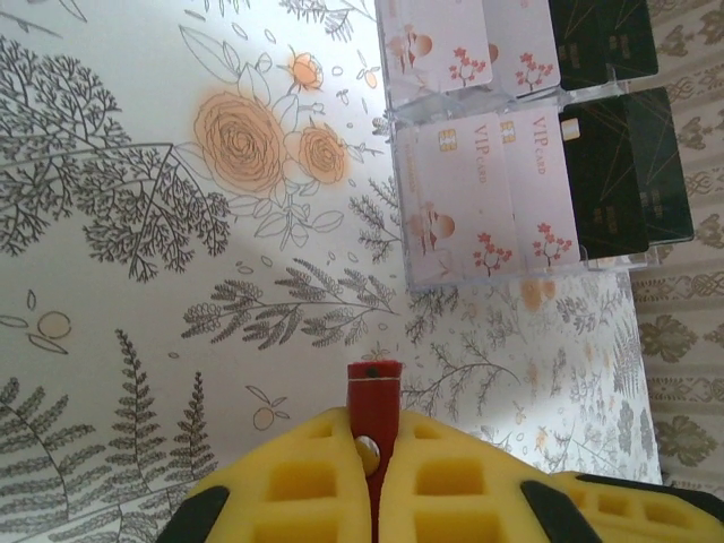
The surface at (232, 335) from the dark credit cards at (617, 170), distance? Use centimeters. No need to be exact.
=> 21
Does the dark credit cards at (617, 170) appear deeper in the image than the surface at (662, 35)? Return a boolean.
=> false
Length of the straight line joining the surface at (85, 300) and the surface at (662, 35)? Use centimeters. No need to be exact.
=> 82
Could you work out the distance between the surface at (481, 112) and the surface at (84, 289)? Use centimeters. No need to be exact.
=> 20
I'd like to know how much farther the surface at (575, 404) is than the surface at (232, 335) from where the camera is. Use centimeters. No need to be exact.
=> 23
